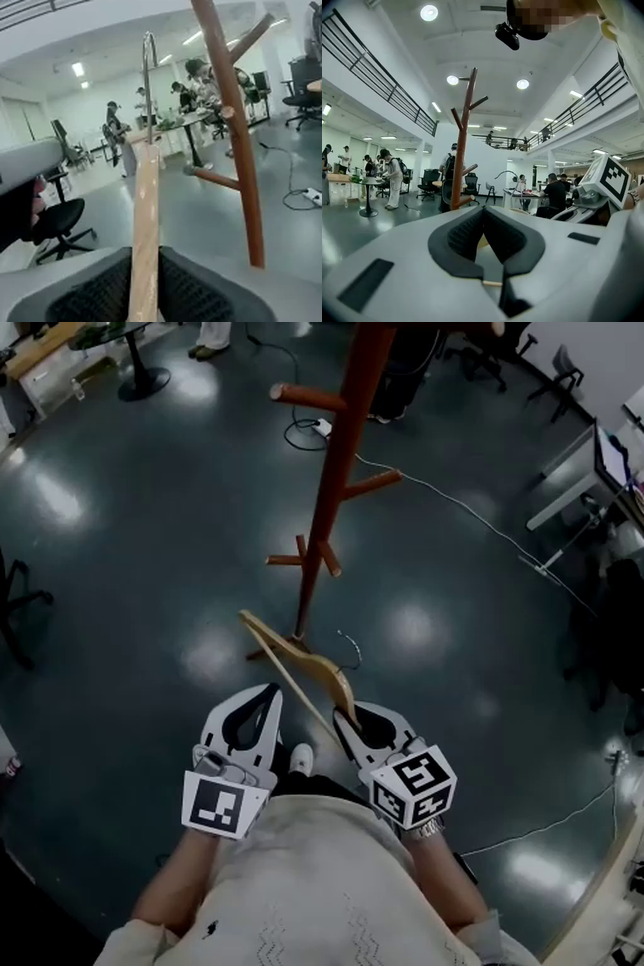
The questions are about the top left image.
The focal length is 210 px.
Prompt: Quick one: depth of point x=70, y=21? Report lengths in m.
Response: 2.69 metres

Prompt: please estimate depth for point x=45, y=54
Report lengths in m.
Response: 3.10 metres

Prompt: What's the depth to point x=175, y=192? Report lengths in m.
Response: 2.70 metres

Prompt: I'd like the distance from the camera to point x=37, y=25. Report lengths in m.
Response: 2.55 metres

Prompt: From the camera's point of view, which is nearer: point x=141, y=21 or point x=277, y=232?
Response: point x=277, y=232

